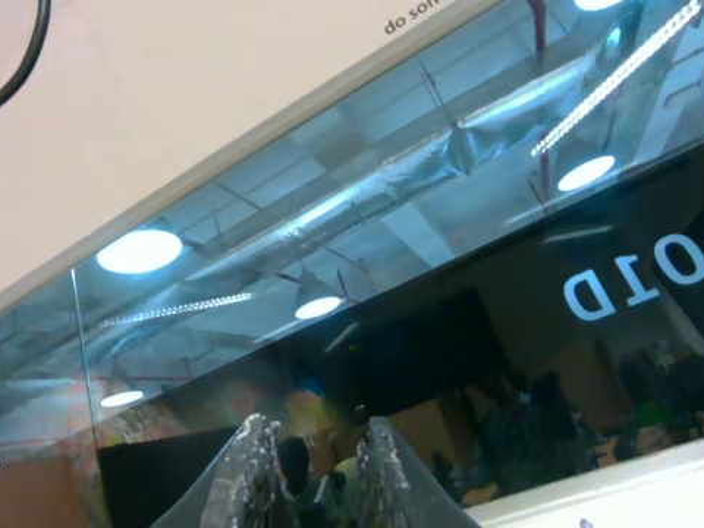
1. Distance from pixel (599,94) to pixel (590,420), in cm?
approx. 55.3 centimeters
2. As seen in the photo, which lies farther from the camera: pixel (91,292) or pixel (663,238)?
pixel (91,292)
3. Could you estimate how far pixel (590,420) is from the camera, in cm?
approx. 78.0 centimeters
